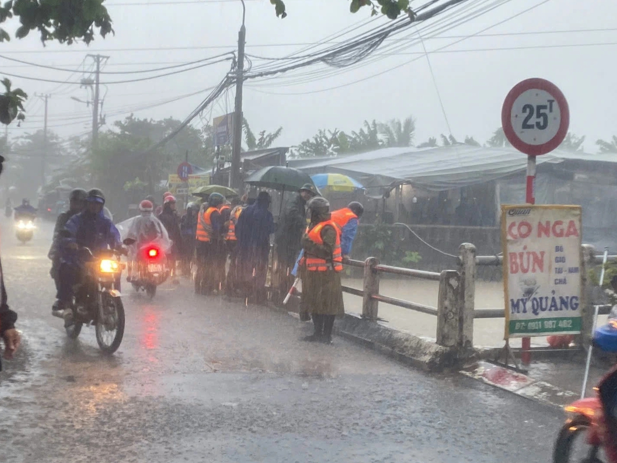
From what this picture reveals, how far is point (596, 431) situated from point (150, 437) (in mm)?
3075

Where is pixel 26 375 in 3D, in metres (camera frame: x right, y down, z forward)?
(-2.59, 1.32, 7.76)

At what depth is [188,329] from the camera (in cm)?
1083

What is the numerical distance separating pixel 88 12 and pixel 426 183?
1423 centimetres

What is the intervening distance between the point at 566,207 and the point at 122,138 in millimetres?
43344

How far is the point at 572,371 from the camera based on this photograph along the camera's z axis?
821 centimetres

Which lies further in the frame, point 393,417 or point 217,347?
point 217,347

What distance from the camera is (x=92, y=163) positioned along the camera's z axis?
161 ft

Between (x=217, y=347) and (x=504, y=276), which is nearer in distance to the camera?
(x=504, y=276)

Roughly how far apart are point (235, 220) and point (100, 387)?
7.95 meters

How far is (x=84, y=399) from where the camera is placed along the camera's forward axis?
683 centimetres

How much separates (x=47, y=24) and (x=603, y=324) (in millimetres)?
5999

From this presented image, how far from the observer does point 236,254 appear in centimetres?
1460

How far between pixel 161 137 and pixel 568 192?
42676mm

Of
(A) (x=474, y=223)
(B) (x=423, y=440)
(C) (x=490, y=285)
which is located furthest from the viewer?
(A) (x=474, y=223)

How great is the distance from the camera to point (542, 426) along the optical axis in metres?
6.43

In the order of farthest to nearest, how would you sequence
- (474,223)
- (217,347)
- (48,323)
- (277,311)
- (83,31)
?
(474,223), (277,311), (48,323), (217,347), (83,31)

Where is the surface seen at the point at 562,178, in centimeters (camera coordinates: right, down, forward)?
(649, -134, 2162)

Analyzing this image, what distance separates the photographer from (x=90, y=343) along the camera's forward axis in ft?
32.0

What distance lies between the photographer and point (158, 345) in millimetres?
9567

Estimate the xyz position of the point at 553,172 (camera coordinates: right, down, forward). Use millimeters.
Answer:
(6217, -1500, 21447)

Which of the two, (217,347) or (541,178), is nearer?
(217,347)

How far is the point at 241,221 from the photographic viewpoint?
14.4 m
